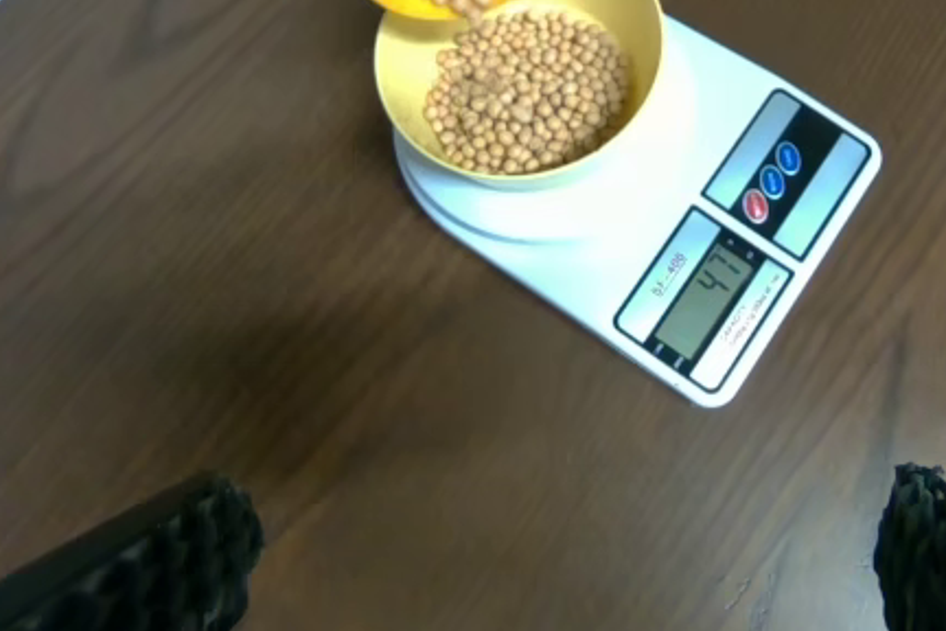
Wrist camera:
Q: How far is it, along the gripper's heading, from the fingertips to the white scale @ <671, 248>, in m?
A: Still 0.220 metres.
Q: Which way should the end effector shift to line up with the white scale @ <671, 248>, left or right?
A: The white scale @ <671, 248>? right.
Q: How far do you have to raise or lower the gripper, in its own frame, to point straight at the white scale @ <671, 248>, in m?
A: The gripper should go 0.060 metres down.
